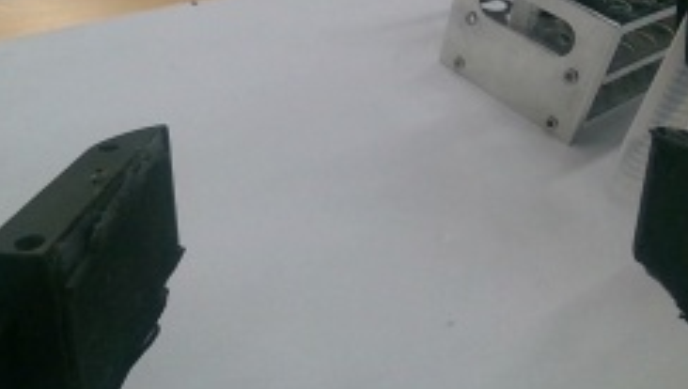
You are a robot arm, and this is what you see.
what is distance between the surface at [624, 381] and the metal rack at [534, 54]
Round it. 0.18 m.
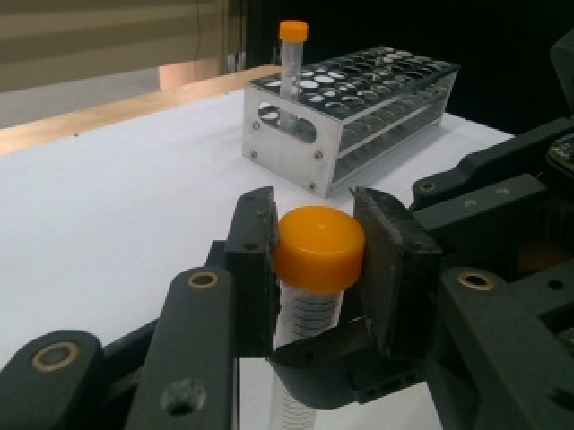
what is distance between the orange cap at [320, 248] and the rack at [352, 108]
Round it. 0.25 m.
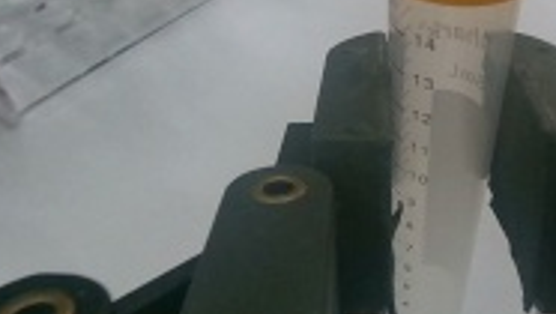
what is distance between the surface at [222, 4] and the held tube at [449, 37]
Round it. 0.29 m.
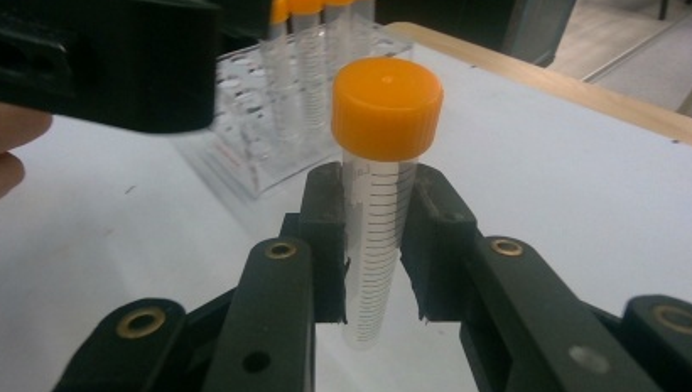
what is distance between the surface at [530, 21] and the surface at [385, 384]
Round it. 1.64 m.
